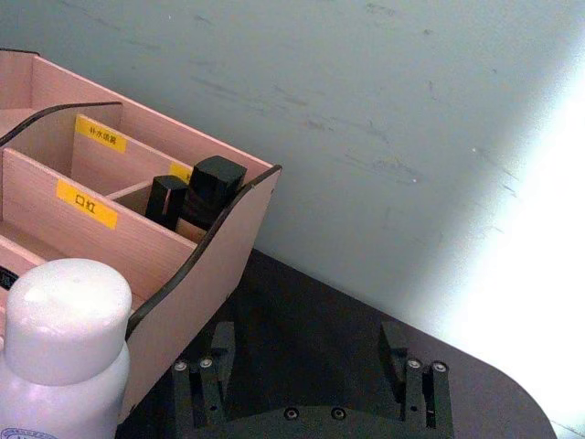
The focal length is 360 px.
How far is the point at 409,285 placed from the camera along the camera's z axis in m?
0.42

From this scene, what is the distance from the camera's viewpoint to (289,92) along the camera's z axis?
15.10 inches

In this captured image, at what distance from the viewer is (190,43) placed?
1.295 ft

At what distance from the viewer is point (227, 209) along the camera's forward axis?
0.767ft

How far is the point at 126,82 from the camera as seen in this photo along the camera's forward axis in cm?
43.3

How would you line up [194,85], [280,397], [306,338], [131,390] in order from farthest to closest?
[194,85] → [306,338] → [280,397] → [131,390]

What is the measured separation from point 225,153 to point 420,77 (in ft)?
0.66

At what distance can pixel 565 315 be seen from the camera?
1.258 ft

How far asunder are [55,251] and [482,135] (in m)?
0.39

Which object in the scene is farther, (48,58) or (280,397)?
(48,58)

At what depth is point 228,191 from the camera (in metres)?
0.24

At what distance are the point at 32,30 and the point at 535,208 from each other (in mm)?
614

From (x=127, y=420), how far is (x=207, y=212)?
0.463 ft

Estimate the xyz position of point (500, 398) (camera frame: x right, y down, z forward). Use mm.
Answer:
(216, 184, 367)

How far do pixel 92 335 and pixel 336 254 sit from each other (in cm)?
34.3

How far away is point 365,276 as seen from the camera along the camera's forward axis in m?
0.43

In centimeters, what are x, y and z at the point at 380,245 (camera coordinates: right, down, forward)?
(10.4, 3.0, 41.4)

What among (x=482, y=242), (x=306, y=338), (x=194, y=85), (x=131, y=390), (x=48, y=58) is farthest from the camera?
(x=48, y=58)

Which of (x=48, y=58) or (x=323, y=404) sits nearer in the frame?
(x=323, y=404)

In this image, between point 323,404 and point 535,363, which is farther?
point 535,363

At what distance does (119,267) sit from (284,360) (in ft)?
0.51

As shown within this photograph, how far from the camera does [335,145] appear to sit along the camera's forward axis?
390 millimetres

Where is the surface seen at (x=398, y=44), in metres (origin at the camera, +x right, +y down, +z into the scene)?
(0.103, -0.167, 0.340)
